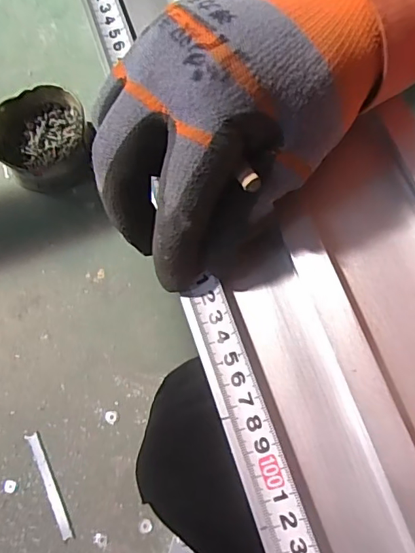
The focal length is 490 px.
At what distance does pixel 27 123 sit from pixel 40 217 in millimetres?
172

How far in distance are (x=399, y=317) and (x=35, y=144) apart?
0.83m

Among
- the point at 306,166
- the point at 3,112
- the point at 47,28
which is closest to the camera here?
the point at 306,166

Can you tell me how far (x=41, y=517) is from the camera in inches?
27.98

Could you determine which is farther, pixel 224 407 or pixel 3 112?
pixel 3 112

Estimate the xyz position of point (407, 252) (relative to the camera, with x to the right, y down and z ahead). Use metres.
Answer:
(0.095, -0.011, 0.232)

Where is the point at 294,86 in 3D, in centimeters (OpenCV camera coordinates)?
(3.2, -6.9, 17.9)

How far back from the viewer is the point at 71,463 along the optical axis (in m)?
0.73

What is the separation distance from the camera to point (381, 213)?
238 mm

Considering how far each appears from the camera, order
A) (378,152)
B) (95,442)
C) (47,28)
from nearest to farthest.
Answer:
(378,152) < (95,442) < (47,28)

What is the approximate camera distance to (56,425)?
0.75 m

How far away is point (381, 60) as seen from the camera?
0.656ft

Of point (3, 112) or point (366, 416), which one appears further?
point (3, 112)

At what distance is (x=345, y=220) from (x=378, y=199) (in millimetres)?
21

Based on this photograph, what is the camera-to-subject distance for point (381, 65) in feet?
0.66

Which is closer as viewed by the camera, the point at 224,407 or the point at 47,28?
the point at 224,407

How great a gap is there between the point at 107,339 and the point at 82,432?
0.15 m

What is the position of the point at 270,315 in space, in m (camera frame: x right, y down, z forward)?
(0.029, 0.018, 0.226)

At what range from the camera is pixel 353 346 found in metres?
0.21

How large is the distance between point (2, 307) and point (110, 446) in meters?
0.30

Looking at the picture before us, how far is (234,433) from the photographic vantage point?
0.21 metres

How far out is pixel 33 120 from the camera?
910mm

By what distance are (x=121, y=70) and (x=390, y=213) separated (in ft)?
0.46
